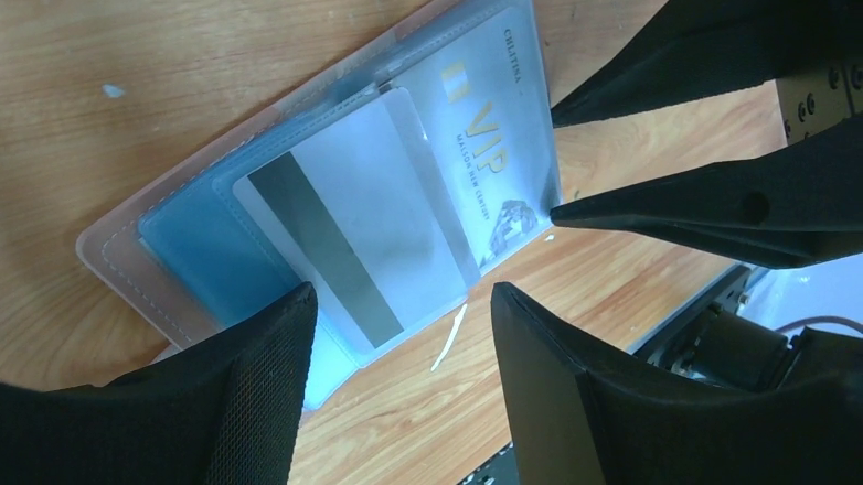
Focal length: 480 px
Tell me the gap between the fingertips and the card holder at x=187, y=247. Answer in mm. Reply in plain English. My estimate: 63 millimeters.
